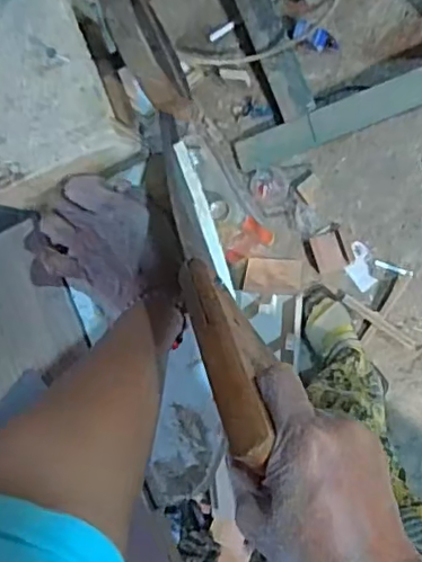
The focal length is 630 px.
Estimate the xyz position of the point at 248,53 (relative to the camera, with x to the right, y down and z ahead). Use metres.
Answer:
(0.079, -0.434, 1.246)

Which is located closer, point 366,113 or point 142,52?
point 142,52

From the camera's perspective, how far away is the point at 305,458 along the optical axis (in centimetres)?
24.9

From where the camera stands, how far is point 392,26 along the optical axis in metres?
1.191

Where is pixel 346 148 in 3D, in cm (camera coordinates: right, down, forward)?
(26.0, -25.0, 118.8)

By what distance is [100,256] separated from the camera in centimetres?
45.4

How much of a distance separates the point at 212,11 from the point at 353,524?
122.4cm

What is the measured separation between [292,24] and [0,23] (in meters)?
0.879

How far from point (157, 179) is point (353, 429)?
0.913ft

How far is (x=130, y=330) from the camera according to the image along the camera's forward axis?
0.383 m

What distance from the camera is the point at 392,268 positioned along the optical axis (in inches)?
45.63

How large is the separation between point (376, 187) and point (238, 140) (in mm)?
282

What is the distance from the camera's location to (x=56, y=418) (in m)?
0.287

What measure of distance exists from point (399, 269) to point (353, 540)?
96.3 cm

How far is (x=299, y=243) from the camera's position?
1.214 meters

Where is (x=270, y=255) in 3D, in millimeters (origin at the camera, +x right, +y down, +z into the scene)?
(119, -48, 1227)

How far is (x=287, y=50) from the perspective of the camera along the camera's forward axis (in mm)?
1197

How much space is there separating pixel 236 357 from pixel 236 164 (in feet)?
3.237

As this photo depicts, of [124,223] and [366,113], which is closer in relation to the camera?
[124,223]

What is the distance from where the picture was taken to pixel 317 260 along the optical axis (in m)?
1.205
